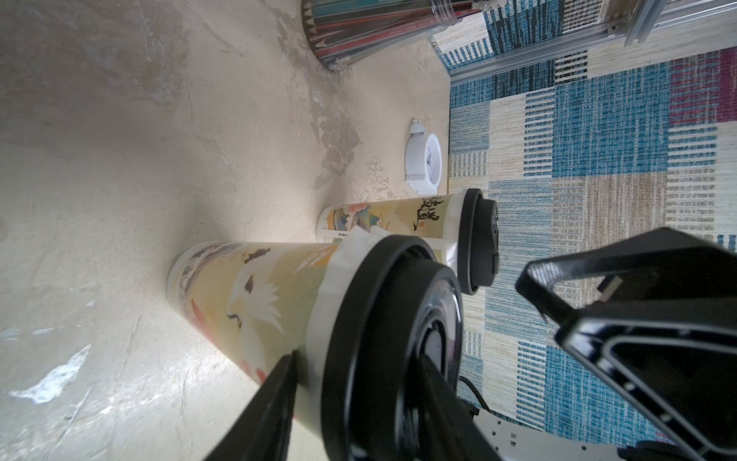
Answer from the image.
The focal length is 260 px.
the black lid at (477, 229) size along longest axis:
82 mm.
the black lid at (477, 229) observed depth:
219 mm.
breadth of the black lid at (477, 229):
32 mm.
